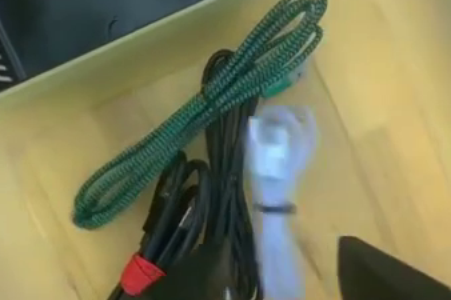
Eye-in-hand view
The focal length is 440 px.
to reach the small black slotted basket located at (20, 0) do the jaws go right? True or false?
False.

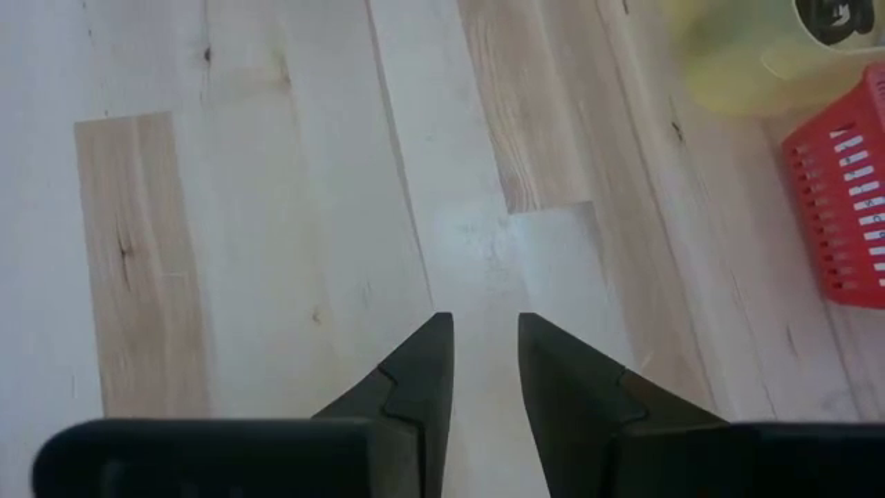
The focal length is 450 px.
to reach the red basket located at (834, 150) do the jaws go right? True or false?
True.

